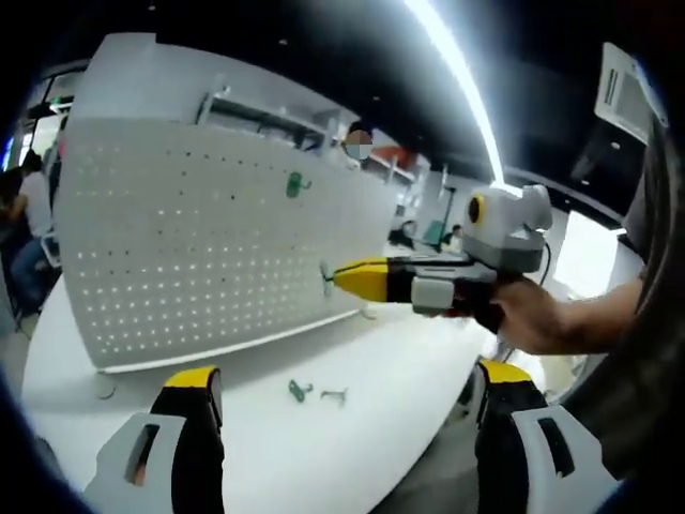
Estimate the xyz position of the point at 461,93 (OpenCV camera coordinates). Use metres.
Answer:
(1.574, -2.273, 2.145)

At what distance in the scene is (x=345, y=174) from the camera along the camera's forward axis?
0.430 m

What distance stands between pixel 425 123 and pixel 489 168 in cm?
203.9

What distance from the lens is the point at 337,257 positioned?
1.671ft

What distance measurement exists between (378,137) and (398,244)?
2.451m

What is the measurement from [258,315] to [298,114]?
3.087 meters

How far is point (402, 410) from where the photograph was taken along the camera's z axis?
1.106 feet

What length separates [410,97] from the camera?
2624 mm

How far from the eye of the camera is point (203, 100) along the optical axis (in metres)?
1.683

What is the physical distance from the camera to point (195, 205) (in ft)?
0.816

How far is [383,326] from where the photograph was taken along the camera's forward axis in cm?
63.0

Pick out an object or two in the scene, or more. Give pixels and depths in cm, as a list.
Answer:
- white perforated mounting plate (214, 252): 29.6 cm
- white table (321, 450): 23.5 cm

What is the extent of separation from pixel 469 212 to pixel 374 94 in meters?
3.556

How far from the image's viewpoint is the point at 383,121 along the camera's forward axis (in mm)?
3471

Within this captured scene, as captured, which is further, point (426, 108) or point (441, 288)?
point (426, 108)

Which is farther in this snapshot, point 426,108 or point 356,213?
point 426,108

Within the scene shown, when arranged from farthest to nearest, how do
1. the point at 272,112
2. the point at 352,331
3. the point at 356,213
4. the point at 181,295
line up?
the point at 272,112, the point at 352,331, the point at 356,213, the point at 181,295

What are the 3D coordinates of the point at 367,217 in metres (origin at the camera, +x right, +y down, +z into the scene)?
(0.053, -0.106, 0.539)
